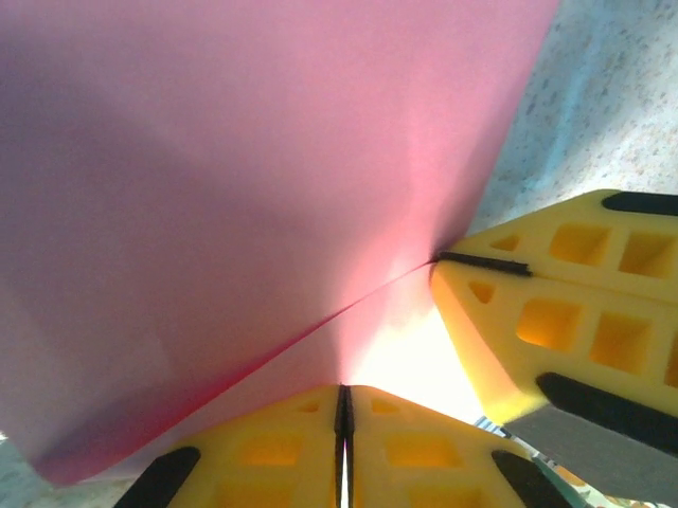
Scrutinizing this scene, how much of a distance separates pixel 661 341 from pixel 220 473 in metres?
0.073

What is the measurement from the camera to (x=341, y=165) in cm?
6.6

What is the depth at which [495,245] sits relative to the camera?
0.313 ft

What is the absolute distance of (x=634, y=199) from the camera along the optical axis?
0.086 meters

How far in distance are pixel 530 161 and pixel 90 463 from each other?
0.116 meters

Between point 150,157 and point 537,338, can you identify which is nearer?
point 150,157

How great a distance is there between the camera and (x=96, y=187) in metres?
0.044

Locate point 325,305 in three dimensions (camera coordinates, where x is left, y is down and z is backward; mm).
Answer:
(3, 10, -82)

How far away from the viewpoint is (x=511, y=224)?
9.6cm

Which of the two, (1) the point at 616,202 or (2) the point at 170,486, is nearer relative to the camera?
(2) the point at 170,486

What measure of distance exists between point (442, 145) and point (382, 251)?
0.079ft

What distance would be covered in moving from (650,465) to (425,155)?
64mm

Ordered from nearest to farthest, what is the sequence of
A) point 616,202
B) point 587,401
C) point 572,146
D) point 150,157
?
1. point 150,157
2. point 587,401
3. point 616,202
4. point 572,146

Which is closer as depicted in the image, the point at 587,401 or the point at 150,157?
the point at 150,157

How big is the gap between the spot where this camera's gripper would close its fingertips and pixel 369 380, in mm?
17

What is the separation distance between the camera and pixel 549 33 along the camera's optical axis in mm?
84

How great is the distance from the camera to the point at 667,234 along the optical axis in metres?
0.078

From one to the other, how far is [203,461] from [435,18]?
74mm

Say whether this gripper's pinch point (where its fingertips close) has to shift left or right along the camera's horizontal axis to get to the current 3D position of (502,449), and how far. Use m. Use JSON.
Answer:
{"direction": "right", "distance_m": 0.023}

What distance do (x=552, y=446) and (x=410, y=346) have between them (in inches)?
1.64

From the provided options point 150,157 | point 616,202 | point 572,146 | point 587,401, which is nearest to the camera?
point 150,157

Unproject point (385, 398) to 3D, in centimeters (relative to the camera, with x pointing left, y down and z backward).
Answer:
(-0.9, 2.8, -8.0)

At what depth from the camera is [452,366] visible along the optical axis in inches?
5.91

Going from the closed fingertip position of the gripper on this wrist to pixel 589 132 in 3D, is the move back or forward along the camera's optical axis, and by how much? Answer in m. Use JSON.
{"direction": "forward", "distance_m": 0.033}

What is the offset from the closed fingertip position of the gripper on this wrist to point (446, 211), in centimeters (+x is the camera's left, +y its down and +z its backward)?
(-2.3, -4.4, 0.0)

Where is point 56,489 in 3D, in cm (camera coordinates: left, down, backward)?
(4.3, 3.6, -6.2)

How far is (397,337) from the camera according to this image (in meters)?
0.108
